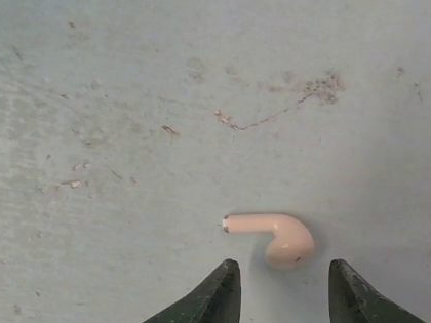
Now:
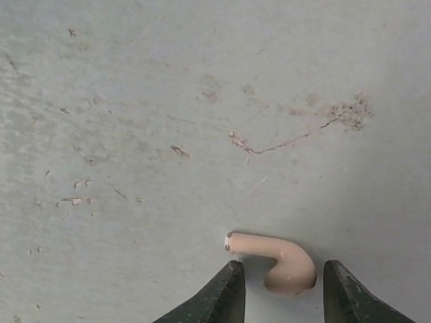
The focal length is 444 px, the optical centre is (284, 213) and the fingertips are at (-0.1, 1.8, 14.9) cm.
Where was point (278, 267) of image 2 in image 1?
[271, 240]
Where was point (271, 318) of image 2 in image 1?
[264, 296]
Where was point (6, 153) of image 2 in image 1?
[11, 139]
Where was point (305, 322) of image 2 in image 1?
[300, 299]
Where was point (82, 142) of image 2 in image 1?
[81, 125]
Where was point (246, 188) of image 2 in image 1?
[233, 163]
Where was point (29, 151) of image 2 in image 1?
[32, 137]
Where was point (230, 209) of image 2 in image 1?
[219, 185]
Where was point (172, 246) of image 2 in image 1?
[166, 225]
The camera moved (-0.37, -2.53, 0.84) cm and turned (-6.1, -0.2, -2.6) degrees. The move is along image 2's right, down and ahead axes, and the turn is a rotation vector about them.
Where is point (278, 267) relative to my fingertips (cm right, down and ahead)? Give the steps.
Match in image 1: (271, 240)
Lens distortion: small
With the camera's turn undone = (271, 240) rotated by (6.1, 0.2, 2.6) degrees = (272, 192)
Shift in y = 192 - 267 = -75 px
Pixels from centre = 192 - 213 = -21 px
Depth = (focal length * move down - pixels from centre * move ahead) / shift = (444 * (-2.53) - (-21) * 0.84) / (-75) = (-1123.32 - (-17.64)) / (-75) = -1105.68 / (-75) = 14.7 cm
Right of the camera = (x - centre x) * depth / focal length = (278 - 284) * 14.7 / 444 = -0.2 cm
Down from the camera = (y - centre y) * depth / focal length = (267 - 213) * 14.7 / 444 = 1.8 cm
Offset = (right, down, depth) - fingertips = (-0.2, 1.8, 14.7) - (-0.1, 1.8, 14.9) = (-0.1, 0.0, -0.2) cm
If I closed now, would that point be between the fingertips? yes
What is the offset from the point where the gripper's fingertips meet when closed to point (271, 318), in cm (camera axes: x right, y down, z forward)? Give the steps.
Match in image 1: (264, 296)
Lens distortion: small
With the camera's turn undone = (264, 296) rotated by (6.1, 0.2, 2.6) degrees = (263, 247)
Shift in y = 247 - 318 = -71 px
Pixels from centre = 247 - 213 = 34 px
Depth = (focal length * move down - pixels from centre * move ahead) / shift = (444 * (-2.53) - 34 * 0.84) / (-71) = (-1123.32 - 28.56) / (-71) = -1151.88 / (-71) = 16.2 cm
Right of the camera = (x - centre x) * depth / focal length = (271 - 284) * 16.2 / 444 = -0.5 cm
Down from the camera = (y - centre y) * depth / focal length = (318 - 213) * 16.2 / 444 = 3.8 cm
Offset = (right, down, depth) - fingertips = (-0.5, 3.8, 16.2) - (-0.1, 1.8, 14.9) = (-0.4, 2.0, 1.3) cm
If I closed now, would that point be between the fingertips? no
